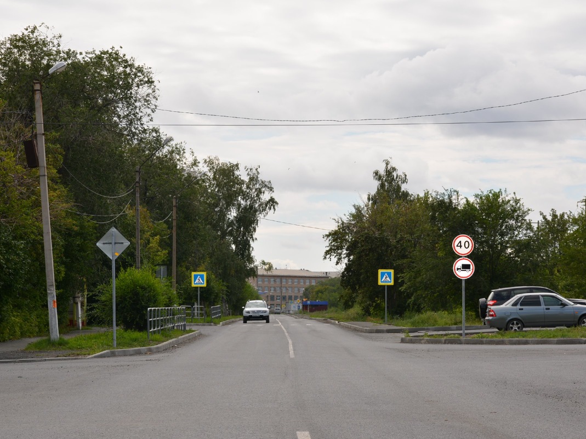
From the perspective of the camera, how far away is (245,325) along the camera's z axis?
153 ft

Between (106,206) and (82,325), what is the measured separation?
6.27m

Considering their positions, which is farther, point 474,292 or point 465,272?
point 474,292

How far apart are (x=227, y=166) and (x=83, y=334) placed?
157ft

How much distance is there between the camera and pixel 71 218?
102 feet

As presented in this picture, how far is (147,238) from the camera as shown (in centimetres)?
5686

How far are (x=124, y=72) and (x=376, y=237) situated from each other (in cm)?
1954

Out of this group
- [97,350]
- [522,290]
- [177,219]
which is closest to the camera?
[97,350]

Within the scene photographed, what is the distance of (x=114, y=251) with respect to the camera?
2147cm

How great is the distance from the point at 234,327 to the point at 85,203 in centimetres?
1191

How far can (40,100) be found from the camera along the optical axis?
21.6 m

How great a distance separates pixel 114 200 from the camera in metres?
40.7

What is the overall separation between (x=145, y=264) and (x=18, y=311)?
17.1 ft

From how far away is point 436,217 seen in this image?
3793cm

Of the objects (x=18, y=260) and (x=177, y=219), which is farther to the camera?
(x=177, y=219)

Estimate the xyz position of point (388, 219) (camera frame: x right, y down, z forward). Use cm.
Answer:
(692, 2, 5374)

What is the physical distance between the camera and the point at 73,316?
3773cm

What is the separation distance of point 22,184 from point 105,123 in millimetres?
11017

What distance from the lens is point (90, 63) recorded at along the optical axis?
38.2 metres

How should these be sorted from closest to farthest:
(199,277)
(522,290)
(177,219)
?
1. (522,290)
2. (199,277)
3. (177,219)

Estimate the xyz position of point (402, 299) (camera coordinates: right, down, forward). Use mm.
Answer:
(7284, 5362, 49742)

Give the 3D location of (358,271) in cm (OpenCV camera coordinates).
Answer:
(441, 347, 4996)

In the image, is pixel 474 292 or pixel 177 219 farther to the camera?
pixel 177 219
